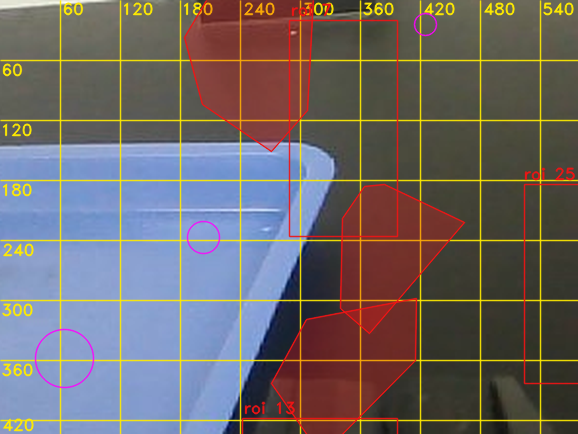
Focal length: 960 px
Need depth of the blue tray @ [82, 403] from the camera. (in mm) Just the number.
388
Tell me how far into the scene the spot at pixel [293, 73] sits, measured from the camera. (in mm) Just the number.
681
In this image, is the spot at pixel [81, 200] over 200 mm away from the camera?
yes
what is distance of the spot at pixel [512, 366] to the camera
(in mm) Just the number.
367
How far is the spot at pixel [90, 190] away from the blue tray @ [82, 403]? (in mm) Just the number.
164
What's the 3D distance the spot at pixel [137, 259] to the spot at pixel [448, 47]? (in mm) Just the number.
313
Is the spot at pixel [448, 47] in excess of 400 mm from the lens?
yes
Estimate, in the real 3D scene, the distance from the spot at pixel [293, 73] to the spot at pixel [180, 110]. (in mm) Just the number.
87
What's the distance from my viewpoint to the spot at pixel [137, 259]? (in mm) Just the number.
479
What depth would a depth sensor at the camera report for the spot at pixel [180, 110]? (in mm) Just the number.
649
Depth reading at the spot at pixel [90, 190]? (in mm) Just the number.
525
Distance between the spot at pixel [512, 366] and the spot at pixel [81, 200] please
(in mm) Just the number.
262
